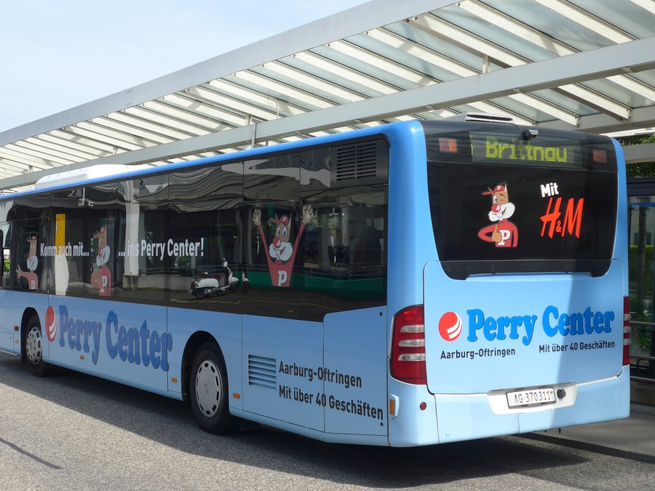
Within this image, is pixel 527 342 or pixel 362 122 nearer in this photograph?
pixel 527 342

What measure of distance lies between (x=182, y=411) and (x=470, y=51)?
20.5 ft

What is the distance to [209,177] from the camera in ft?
28.9

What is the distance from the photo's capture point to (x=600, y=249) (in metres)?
7.27

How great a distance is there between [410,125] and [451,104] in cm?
546

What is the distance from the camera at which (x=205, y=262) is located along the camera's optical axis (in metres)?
8.75

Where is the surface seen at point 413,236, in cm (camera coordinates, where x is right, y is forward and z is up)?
(63, 630, 6)

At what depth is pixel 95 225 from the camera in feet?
36.7

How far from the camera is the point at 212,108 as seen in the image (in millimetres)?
17293

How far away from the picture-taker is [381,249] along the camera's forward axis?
647cm

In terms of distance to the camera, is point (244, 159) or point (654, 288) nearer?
point (244, 159)

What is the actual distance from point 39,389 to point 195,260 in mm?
4144

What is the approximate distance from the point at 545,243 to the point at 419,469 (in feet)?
7.10

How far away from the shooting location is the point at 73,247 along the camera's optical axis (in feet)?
38.5

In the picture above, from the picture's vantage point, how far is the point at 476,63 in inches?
495

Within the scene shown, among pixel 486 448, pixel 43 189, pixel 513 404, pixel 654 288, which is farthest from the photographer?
pixel 43 189

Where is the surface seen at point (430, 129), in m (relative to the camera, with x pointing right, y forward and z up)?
(0.77, 6.47, 0.87)

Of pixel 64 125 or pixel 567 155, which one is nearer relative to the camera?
pixel 567 155

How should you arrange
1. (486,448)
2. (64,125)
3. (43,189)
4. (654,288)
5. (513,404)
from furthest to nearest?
(64,125), (43,189), (654,288), (486,448), (513,404)

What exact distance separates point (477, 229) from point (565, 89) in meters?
6.29

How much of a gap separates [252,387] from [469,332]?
2344 millimetres

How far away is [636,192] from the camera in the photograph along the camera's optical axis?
34.5 feet

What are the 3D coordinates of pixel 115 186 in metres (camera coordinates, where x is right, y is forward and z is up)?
(-2.64, 10.69, 0.73)
